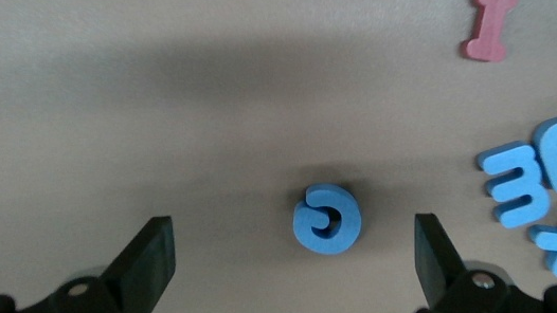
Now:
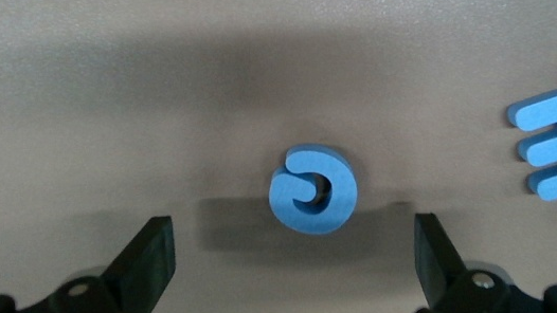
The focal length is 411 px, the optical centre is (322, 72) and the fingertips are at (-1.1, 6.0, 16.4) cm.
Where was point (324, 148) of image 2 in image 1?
[335, 187]
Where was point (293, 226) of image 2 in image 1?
[312, 248]
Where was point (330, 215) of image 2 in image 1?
[340, 239]
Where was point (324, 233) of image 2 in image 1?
[336, 252]
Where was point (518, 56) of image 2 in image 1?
[485, 115]
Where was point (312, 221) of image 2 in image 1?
[326, 244]
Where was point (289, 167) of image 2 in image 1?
[308, 202]
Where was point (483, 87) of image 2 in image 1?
[458, 139]
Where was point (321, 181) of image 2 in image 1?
[333, 213]
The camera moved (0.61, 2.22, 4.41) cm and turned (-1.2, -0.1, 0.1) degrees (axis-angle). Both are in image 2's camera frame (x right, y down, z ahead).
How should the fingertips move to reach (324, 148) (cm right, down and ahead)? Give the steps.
In image 1: (335, 187)
Lens distortion: small
Without the rotation = (335, 187) rotated by (1.2, 0.1, -0.1) degrees = (336, 178)
Disparity in y = 178 - 148 = 30 px
Pixels from centre = 178 - 72 = 106 px
Depth = (focal length × move down - pixels from centre × move ahead) / disparity = (411 × 2.22 - 106 × 4.41) / 30 = (912.42 - 467.46) / 30 = 444.96 / 30 = 14.8 cm
Right of the camera = (x - centre x) × depth / focal length = (324 - 322) × 14.8 / 411 = 0.1 cm
Down from the camera = (y - centre y) × depth / focal length = (148 - 72) × 14.8 / 411 = 2.7 cm
Offset = (right, down, depth) - fingertips = (0.1, 2.7, 14.8) - (-1.1, 6.0, 16.4) = (1.2, -3.3, -1.6) cm
Between the fingers? no
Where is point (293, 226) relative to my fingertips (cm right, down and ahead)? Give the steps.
In image 1: (312, 248)
Lens distortion: small
Without the rotation = (312, 248) rotated by (1.2, 0.1, -0.1) degrees = (313, 238)
Disparity in x = 313 - 293 = 20 px
Pixels from centre = 313 - 322 = -9 px
Depth = (focal length × move right - pixels from centre × move ahead) / disparity = (411 × 0.61 - (-9) × 4.41) / 20 = (250.71 - (-39.69)) / 20 = 290.4 / 20 = 14.5 cm
Right of the camera = (x - centre x) × depth / focal length = (293 - 322) × 14.5 / 411 = -1.0 cm
Down from the camera = (y - centre y) × depth / focal length = (226 - 72) × 14.5 / 411 = 5.4 cm
Offset = (right, down, depth) - fingertips = (-1.0, 5.4, 14.5) - (-1.1, 6.0, 16.4) = (0.1, -0.6, -1.9) cm
Between the fingers? yes
